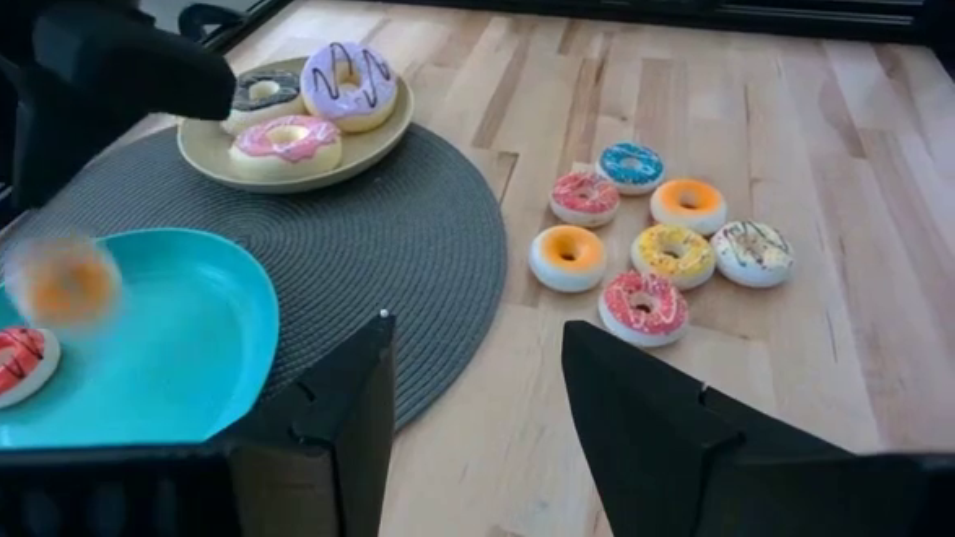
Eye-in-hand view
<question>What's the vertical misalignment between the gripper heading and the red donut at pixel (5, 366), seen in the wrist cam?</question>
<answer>down by 10.0 cm</answer>
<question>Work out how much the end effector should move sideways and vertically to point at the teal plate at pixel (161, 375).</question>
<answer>left by 16.8 cm, down by 11.3 cm</answer>
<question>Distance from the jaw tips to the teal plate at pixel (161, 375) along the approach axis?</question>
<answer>15.7 cm</answer>
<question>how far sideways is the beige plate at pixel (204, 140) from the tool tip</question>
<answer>left by 21.0 cm</answer>
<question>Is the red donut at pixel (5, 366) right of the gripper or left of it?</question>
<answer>left</answer>
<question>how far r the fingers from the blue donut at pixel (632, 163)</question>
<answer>32.3 cm</answer>
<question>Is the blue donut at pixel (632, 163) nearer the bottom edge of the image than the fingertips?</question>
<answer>no</answer>
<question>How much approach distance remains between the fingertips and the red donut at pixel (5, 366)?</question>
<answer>14.4 cm</answer>
